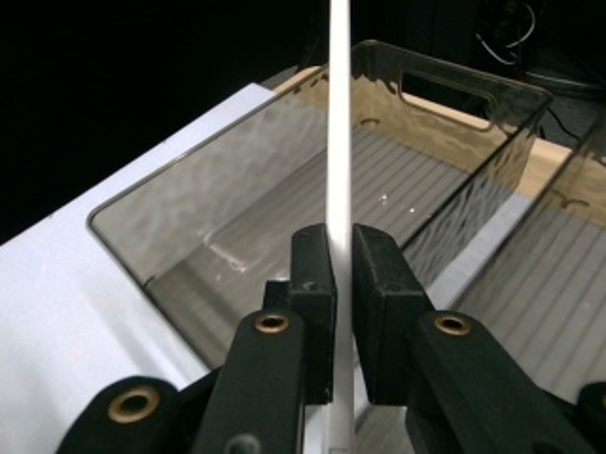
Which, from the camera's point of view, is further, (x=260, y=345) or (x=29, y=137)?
(x=29, y=137)

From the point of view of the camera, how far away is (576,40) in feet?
4.552

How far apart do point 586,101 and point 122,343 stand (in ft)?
5.423

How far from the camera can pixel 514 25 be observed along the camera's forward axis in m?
1.397

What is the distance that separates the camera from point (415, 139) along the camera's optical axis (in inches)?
14.18

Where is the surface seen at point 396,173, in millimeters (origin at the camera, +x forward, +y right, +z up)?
(337, 76, 44)

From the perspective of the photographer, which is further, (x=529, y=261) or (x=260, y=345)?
(x=529, y=261)

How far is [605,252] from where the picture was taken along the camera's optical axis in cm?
26.5

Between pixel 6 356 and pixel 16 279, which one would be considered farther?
pixel 16 279

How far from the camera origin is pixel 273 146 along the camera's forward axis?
0.323 m

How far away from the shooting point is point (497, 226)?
29.1 cm

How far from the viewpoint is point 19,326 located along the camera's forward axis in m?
0.285

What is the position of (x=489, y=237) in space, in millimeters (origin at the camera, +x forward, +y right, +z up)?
(286, 129, -7)

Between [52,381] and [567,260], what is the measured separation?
1.108ft

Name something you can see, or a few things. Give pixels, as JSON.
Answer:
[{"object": "stick", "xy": [339, 142]}]

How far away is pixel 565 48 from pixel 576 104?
0.667 ft

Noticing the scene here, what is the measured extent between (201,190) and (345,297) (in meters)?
0.218

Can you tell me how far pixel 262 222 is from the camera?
1.048 ft
